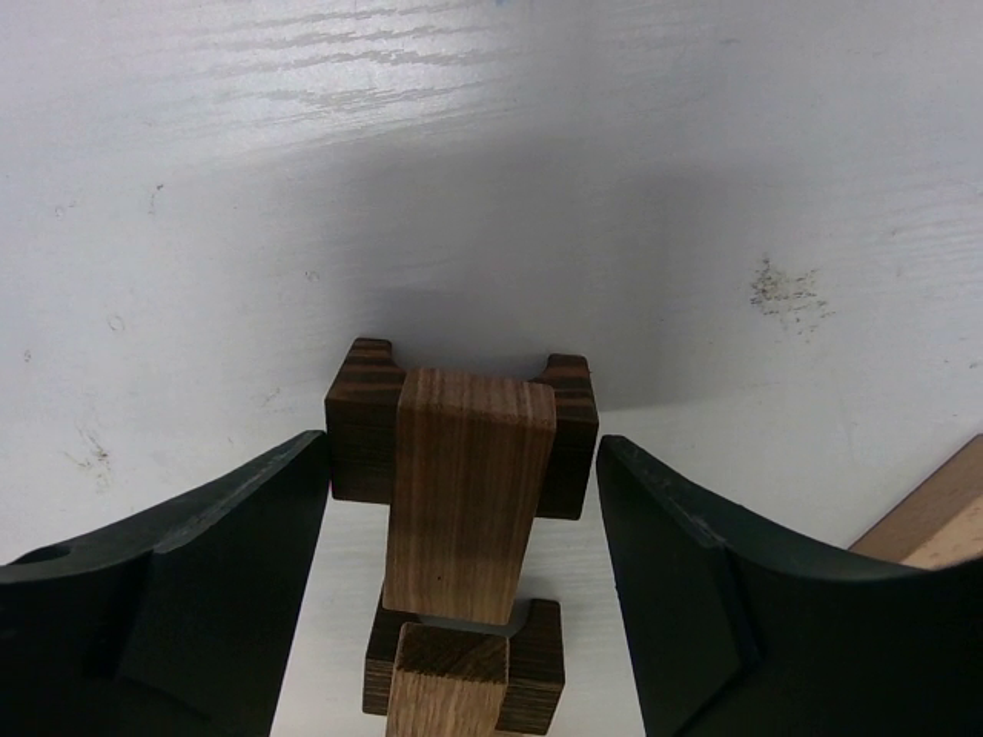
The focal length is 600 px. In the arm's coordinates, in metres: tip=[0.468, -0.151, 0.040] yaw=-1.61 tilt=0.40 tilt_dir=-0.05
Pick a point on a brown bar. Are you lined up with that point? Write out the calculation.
Brown bar: at (469, 492)
Spot straight below the gripper: (463, 446)
Error right in the image ≈ 0.002 m
Error up in the image ≈ 0.007 m (as if seen from straight overhead; perspective puts the point's pixel below the landing spot)
Image right, in the arm's axes = (cos(yaw), sin(yaw)) = (cos(-1.61), sin(-1.61)) = (-0.039, -0.999)
Image up, in the arm's axes = (-sin(yaw), cos(yaw)) = (0.999, -0.039)
Move = error right × image right + error up × image up = 0.002 × (-0.039, -0.999) + 0.007 × (0.999, -0.039) = (0.007, -0.002) m
Target = tip + move = (0.468, -0.151) + (0.007, -0.002) = (0.475, -0.153) m
Length of the move = √(0.007² + (-0.002)²) = 0.007 m
Lined up (within 0.02 m)? 0.007 < 0.02, so yes
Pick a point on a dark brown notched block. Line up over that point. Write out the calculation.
Dark brown notched block: at (366, 438)
Spot straight below the gripper: (463, 446)
Error right in the image ≈ -0.020 m
Error up in the image ≈ 0.011 m
Image right, in the arm's axes = (cos(yaw), sin(yaw)) = (cos(-1.61), sin(-1.61)) = (-0.039, -0.999)
Image up, in the arm's axes = (-sin(yaw), cos(yaw)) = (0.999, -0.039)
Move = error right × image right + error up × image up = -0.020 × (-0.039, -0.999) + 0.011 × (0.999, -0.039) = (0.012, 0.020) m
Target = tip + move = (0.468, -0.151) + (0.012, 0.020) = (0.480, -0.131) m
Length of the move = √(0.012² + 0.020²) = 0.023 m
Lined up before the move (within 0.02 m)? 0.023 ≥ 0.02, so no
